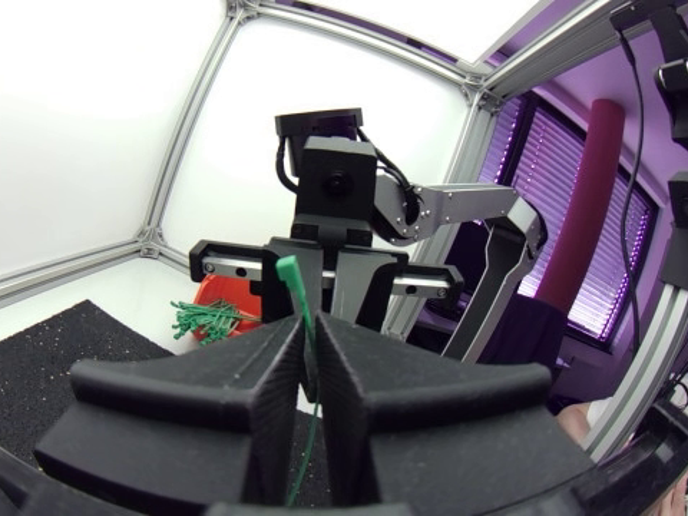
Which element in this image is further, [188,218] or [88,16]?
[188,218]

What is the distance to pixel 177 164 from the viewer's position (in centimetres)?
76.6

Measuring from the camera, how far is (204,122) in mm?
757

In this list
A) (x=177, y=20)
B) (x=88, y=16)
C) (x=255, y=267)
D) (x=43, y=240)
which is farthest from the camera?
(x=177, y=20)

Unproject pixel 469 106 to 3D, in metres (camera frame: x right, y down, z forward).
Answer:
(0.343, -0.391, 0.753)

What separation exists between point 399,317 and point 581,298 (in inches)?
115.50

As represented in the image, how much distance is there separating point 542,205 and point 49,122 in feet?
10.291

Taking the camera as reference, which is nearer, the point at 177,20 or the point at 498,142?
the point at 177,20

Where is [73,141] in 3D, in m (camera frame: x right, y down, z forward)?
(-0.482, -0.204, 0.407)

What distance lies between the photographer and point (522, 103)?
2295mm

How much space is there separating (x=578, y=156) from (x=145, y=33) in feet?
10.882

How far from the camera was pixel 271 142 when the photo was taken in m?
0.777

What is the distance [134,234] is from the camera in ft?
2.475

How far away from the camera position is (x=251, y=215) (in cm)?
81.4

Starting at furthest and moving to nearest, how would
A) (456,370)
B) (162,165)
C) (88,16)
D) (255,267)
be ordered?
(162,165), (88,16), (255,267), (456,370)

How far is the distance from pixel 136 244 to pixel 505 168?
2648 mm

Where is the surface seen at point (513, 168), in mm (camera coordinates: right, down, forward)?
(1446, -716, 2398)

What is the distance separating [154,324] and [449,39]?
881 millimetres

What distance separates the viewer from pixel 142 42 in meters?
0.448

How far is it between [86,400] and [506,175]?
112.12 inches

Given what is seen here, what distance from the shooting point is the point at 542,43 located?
41.2 centimetres

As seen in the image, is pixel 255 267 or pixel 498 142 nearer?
pixel 255 267

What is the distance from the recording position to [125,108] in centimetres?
50.9
